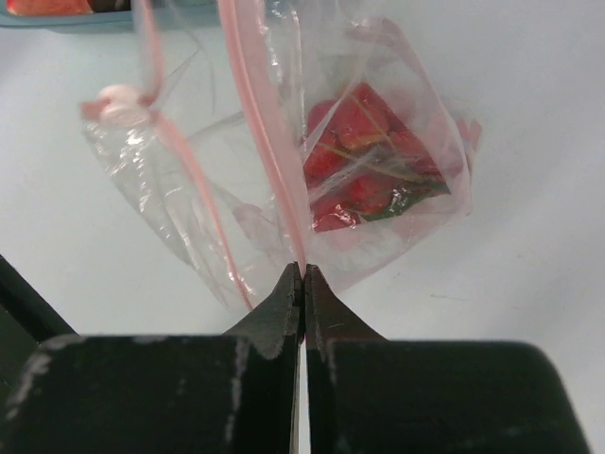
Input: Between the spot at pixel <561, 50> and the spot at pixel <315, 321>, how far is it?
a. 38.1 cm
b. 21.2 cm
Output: a
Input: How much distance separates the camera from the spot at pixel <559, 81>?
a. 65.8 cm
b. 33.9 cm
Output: b
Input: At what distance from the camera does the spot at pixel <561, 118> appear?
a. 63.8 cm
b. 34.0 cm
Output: b
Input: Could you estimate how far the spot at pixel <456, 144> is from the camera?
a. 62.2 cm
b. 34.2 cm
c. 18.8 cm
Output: b
